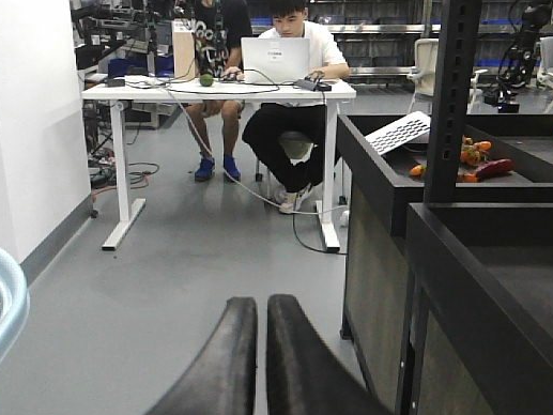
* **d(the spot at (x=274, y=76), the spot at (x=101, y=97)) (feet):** 2.7
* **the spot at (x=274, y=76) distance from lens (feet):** 8.4
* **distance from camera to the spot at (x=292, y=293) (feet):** 7.0
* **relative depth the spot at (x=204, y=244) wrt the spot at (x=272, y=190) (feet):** -2.0
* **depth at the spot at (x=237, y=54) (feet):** 9.8
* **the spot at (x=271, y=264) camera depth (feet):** 7.8
